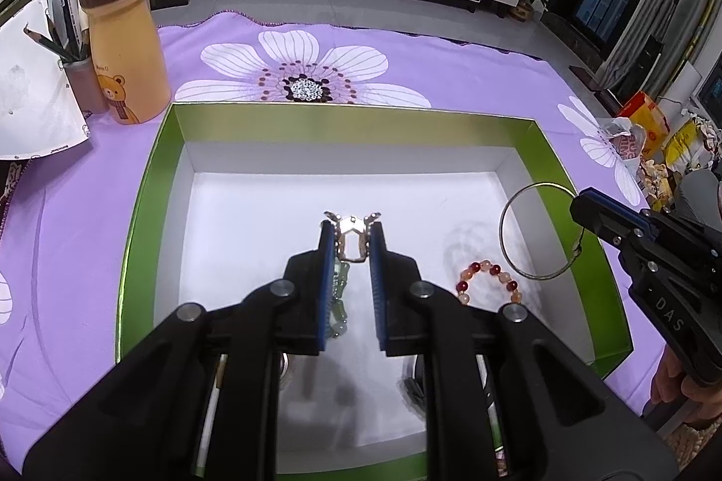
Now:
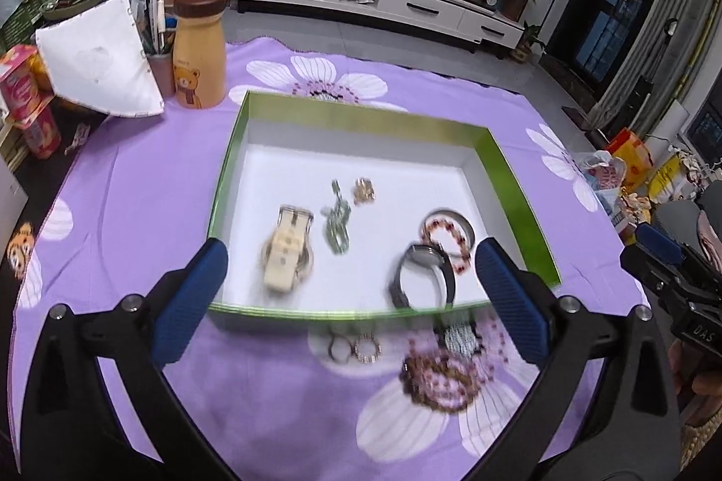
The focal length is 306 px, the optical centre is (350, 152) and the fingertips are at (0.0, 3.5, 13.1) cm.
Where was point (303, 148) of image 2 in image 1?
[273, 170]
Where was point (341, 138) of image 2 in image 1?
[325, 152]
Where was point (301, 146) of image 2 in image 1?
[269, 168]
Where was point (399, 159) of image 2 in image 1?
[413, 170]
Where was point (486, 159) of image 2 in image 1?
[530, 159]
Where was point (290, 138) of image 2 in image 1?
[250, 160]
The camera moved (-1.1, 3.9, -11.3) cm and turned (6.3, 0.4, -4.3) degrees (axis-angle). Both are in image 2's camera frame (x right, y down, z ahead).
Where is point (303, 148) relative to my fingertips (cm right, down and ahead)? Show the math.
In image 1: (273, 170)
Lens distortion: small
With the camera's turn undone = (273, 170) rotated by (-6.3, -0.4, 4.3) degrees = (267, 198)
Shift in y = 198 - 148 = 50 px
Pixels from centre = 198 - 152 = 46 px
Depth = (focal length × move down - pixels from centre × move ahead) / shift = (306 × 3.9 - 46 × (-11.3)) / 50 = (1193.4 - (-519.8)) / 50 = 1713.2 / 50 = 34.3 cm
Right of the camera ≈ -5.2 cm
Down from the camera ≈ -0.6 cm
Offset = (right, down, depth) - fingertips = (-5.2, -0.6, 34.3) - (0.0, 3.5, 13.1) = (-5.2, -4.1, 21.2) cm
Between the fingers? no
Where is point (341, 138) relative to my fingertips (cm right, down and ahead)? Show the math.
In image 1: (325, 152)
Lens distortion: small
With the camera's turn undone = (325, 152) rotated by (-6.3, -0.4, 4.3) degrees = (322, 184)
Shift in y = 184 - 138 = 46 px
Pixels from centre = 184 - 152 = 32 px
Depth = (focal length × move down - pixels from centre × move ahead) / shift = (306 × 3.9 - 32 × (-11.3)) / 46 = (1193.4 - (-361.6)) / 46 = 1555 / 46 = 33.8 cm
Right of the camera = (x - centre x) × depth / focal length = (341 - 350) × 33.8 / 306 = -1.0 cm
Down from the camera = (y - centre y) × depth / focal length = (138 - 152) × 33.8 / 306 = -1.5 cm
Offset = (right, down, depth) - fingertips = (-1.0, -1.5, 33.8) - (0.0, 3.5, 13.1) = (-1.0, -5.0, 20.7) cm
Between the fingers? no
